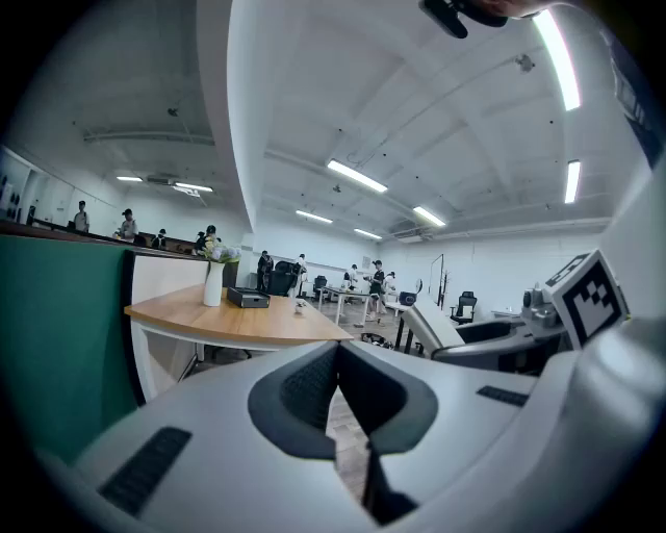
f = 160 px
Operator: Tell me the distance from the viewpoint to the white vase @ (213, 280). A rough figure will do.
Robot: About 0.7 m.
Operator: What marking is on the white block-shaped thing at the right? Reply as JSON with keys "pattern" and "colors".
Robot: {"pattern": "square fiducial-style marker", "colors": ["black", "white"]}
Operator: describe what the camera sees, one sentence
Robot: A fisheye view past gripper jaws into a bright white room with desks, office chairs, ceiling strip lights and several people in the background.
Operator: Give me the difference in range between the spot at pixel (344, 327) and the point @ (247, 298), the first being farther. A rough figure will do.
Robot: About 2.4 m.
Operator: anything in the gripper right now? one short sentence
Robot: No, the jaws aren't holding anything.
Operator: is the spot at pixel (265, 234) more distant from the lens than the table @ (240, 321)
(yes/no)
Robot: Yes.
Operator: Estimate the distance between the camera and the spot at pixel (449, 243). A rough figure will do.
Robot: About 4.6 m.
